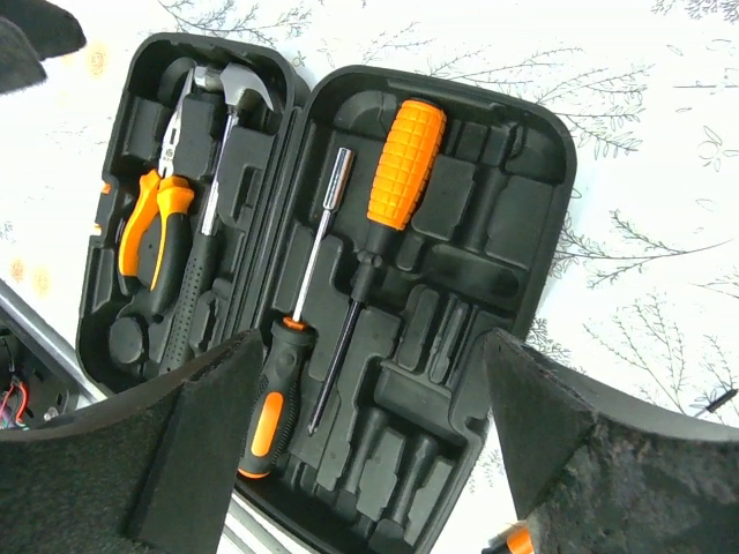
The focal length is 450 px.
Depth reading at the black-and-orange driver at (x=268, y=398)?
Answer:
258 millimeters
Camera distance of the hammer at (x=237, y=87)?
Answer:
274 millimeters
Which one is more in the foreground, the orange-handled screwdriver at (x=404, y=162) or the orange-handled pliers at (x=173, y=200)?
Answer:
the orange-handled screwdriver
